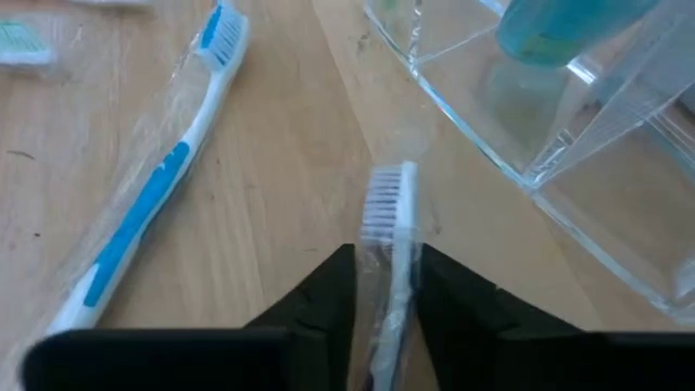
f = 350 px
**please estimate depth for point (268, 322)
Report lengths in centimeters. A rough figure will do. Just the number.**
6

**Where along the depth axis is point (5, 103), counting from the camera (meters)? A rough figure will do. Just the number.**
0.13

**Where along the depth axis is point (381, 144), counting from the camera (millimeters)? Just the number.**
111

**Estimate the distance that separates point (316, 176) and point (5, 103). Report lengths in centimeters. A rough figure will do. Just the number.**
12

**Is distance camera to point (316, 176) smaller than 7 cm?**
no

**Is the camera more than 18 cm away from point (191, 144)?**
no

